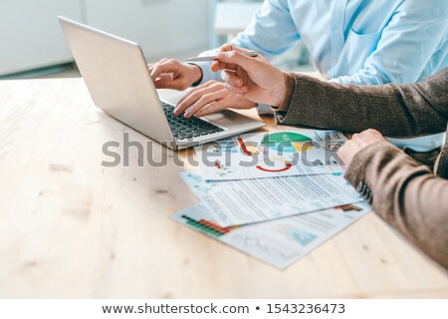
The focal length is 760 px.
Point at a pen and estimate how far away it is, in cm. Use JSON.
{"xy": [216, 58], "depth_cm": 136.1}
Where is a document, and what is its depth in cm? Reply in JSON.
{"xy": [275, 232], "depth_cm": 110.6}
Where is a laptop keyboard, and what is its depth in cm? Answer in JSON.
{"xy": [187, 125], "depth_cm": 141.4}
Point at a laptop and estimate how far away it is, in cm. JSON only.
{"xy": [138, 91], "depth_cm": 129.9}
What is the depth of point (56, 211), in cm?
115.2
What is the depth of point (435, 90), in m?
1.405
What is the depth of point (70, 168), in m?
1.274
